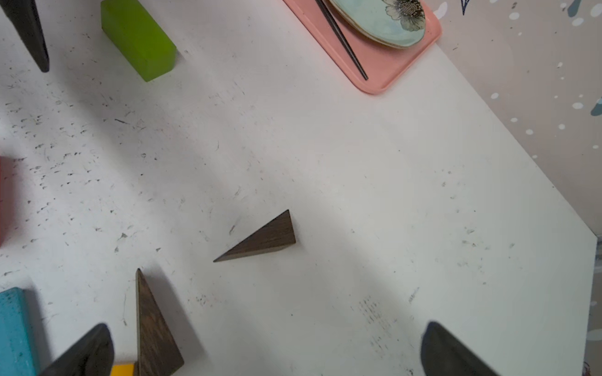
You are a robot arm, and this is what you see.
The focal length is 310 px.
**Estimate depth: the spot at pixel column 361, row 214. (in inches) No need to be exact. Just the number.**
13

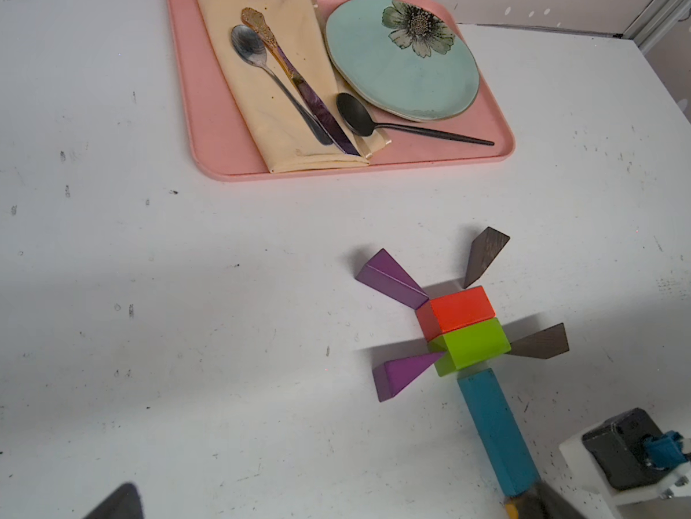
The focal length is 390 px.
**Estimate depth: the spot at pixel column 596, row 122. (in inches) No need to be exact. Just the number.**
23

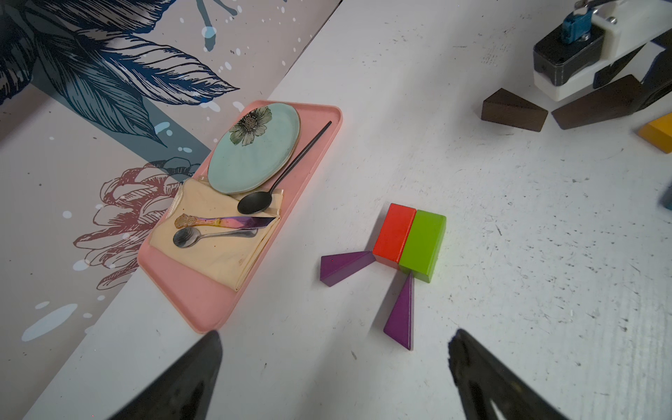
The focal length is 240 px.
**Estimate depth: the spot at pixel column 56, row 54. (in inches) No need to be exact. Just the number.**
13

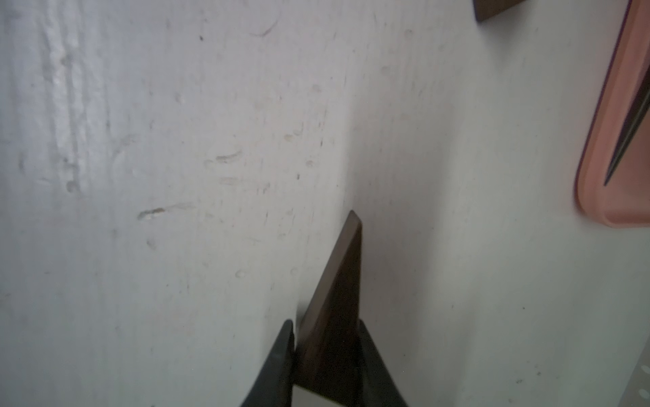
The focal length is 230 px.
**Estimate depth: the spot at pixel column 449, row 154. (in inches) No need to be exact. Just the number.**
5

